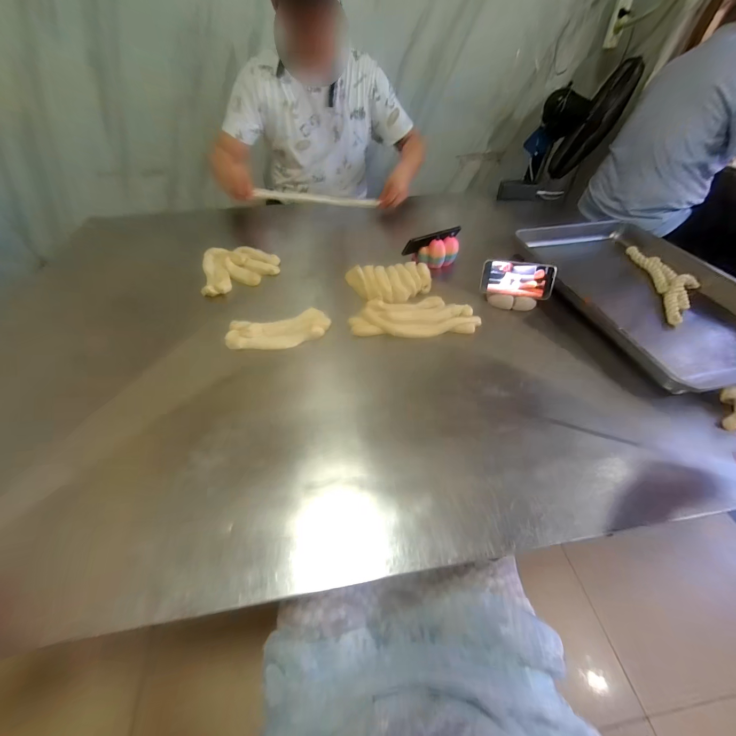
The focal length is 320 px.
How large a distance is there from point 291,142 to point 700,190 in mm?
1403

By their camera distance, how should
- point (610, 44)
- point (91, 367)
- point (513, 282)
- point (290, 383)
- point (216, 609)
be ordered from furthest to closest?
1. point (610, 44)
2. point (91, 367)
3. point (513, 282)
4. point (290, 383)
5. point (216, 609)

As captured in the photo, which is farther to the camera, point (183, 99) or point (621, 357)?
point (183, 99)

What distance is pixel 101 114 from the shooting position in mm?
1185

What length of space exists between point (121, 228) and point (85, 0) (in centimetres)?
70.3

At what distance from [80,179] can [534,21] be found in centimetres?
191.9

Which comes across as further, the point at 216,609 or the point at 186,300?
the point at 186,300

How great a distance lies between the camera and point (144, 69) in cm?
115.5

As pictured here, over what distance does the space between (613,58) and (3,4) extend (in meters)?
2.242

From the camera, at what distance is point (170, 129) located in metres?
1.267

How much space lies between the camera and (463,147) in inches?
62.39

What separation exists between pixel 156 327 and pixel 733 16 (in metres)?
2.235

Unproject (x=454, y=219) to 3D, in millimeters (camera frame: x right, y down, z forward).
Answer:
(496, -850, 1827)

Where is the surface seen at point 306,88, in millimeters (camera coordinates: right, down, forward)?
(-195, -891, 1020)

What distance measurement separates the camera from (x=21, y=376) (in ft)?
2.484

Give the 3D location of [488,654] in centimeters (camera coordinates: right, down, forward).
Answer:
(16.4, 38.8, 43.4)

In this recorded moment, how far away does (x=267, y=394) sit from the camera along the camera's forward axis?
0.606m

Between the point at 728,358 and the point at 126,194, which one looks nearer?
the point at 728,358

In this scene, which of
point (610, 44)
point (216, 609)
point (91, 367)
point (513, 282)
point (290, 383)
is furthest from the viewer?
point (610, 44)

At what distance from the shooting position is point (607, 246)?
120.7cm

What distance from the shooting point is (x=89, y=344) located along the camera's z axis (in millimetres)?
964

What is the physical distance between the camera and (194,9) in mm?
1101

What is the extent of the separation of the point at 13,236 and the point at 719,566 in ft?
8.776
